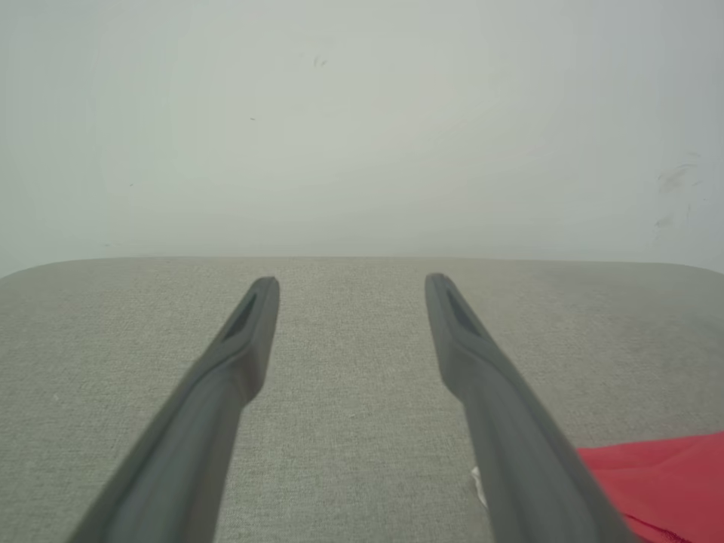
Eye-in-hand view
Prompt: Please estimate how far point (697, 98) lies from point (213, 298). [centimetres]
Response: About 91.1 centimetres.

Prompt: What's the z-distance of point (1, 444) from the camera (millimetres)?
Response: Estimated at 233 millimetres.

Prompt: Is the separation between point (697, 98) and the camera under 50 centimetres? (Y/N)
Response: N.

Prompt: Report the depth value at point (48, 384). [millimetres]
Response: Maybe 279 millimetres.

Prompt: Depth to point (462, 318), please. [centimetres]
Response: Looks like 8.8 centimetres.

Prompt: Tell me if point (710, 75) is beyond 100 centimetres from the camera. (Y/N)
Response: N.

